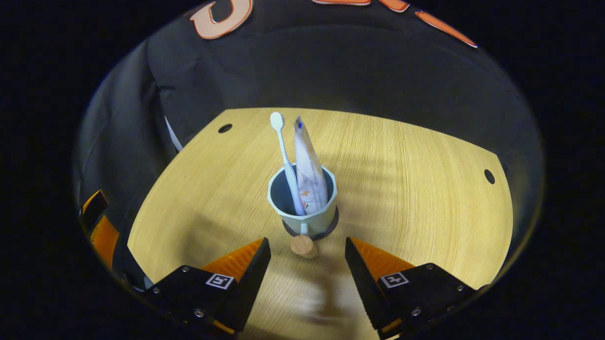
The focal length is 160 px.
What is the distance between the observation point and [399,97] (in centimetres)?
32.2

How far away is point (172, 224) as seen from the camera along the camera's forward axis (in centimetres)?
28.1

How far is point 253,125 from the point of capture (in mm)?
487

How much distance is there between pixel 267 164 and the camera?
35.8cm

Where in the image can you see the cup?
(303, 210)

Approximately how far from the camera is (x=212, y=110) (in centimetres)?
52.0

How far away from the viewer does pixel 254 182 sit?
32.7 centimetres

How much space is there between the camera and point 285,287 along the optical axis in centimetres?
17.7

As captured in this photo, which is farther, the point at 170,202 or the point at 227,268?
the point at 170,202

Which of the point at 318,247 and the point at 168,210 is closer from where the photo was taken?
the point at 318,247

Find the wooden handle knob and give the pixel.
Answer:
(303, 246)

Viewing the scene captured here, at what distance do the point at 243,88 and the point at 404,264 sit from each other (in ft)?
2.012

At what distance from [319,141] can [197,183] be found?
330 millimetres

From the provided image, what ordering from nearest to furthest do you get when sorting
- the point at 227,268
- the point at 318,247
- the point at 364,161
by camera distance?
the point at 227,268
the point at 318,247
the point at 364,161

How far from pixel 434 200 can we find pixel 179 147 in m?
0.912

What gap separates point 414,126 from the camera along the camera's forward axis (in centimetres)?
36.5

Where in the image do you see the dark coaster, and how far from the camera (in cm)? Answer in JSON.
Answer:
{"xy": [331, 228], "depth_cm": 22.6}

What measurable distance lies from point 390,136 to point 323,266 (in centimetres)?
34.9

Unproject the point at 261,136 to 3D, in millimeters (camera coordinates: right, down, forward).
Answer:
(-112, -107, 436)

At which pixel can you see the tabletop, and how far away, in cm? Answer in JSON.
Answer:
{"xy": [422, 191], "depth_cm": 24.3}

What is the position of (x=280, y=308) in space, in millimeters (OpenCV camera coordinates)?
(-32, 227, 152)
